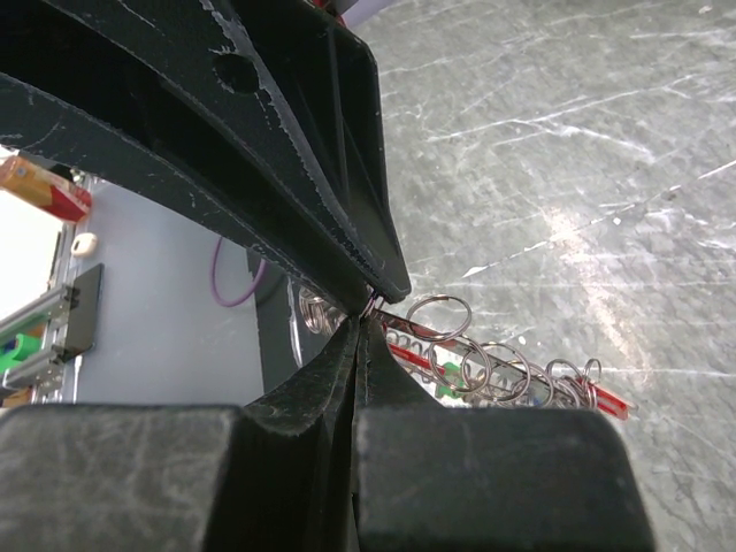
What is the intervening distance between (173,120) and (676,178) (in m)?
0.445

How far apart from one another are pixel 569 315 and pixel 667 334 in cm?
7.6

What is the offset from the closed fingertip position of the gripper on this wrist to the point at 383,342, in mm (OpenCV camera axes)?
(7, 0, -29)

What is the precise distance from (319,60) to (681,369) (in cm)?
36.6

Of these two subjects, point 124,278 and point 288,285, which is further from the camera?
point 124,278

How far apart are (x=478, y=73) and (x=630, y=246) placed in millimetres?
302

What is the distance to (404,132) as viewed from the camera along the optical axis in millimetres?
588

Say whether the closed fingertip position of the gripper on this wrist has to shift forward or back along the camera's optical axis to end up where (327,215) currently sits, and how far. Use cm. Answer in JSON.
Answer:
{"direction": "back", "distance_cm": 3.3}

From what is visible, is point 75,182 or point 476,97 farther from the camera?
point 75,182

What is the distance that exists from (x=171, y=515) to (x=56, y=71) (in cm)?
9.5

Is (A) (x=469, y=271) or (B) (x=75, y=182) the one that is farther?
(B) (x=75, y=182)

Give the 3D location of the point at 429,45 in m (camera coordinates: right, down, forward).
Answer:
(0.075, -0.323, 0.634)

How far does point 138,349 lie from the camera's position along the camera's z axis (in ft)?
2.134

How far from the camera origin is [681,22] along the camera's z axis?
1.545 ft

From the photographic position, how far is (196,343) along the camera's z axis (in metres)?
0.600

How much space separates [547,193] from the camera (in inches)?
18.16

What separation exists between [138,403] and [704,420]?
2.071 ft

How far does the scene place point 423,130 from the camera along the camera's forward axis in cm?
57.5

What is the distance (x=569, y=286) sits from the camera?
16.29 inches

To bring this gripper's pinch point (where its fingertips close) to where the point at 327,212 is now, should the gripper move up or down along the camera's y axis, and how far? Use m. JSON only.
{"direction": "up", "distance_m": 0.034}

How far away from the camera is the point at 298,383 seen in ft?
0.300

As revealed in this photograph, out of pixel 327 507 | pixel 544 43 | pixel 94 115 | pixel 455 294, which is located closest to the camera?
pixel 327 507

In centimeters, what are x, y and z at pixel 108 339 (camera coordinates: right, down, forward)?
(-41.3, 10.2, 69.2)

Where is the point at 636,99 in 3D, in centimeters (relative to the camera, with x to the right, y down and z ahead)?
(26.7, -17.9, 45.8)

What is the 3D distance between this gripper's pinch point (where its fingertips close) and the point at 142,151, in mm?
82

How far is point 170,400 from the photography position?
58.0 centimetres

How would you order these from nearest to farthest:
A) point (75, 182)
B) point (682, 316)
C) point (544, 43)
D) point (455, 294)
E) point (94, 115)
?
point (94, 115) < point (682, 316) < point (455, 294) < point (544, 43) < point (75, 182)
